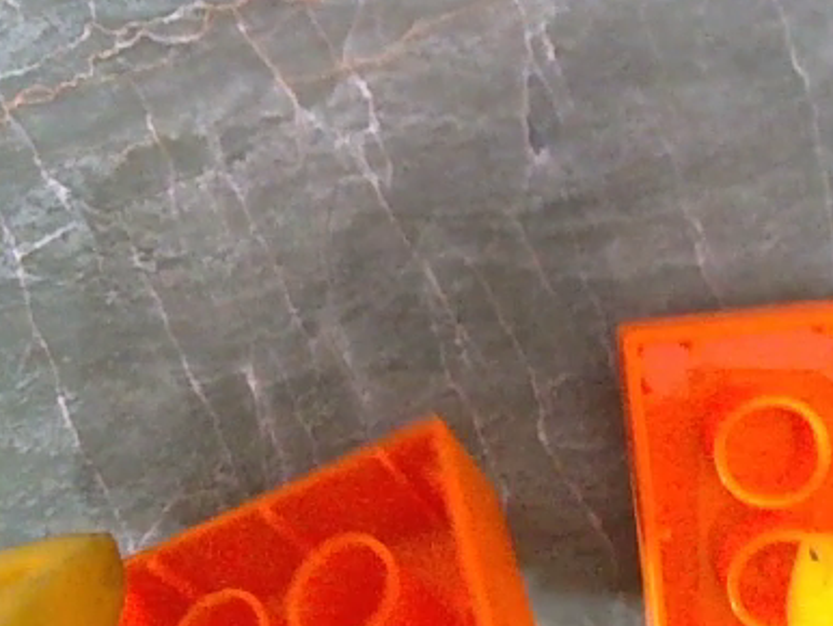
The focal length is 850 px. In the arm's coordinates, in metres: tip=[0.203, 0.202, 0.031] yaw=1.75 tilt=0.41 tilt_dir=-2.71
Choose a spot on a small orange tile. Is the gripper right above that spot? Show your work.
Small orange tile: pixel (775, 432)
Going straight down, the gripper lands at: (460, 569)
Error right in the picture ≈ 0.036 m
Error up in the picture ≈ 0.014 m
Picture right, in the arm's axes = (cos(yaw), sin(yaw)) = (cos(1.75), sin(1.75)) = (-0.178, 0.984)
Picture up, in the arm's axes = (-sin(yaw), cos(yaw)) = (-0.984, -0.178)
Move = error right × picture right + error up × picture up = 0.036 × (-0.178, 0.984) + 0.014 × (-0.984, -0.178) = (-0.020, 0.033) m
Goal = tip + move = (0.203, 0.202) + (-0.020, 0.033) = (0.183, 0.235) m
Length of the move = √((-0.020)² + 0.033²) = 0.039 m
Lined up (within 0.02 m)? 0.039 ≥ 0.02, so no
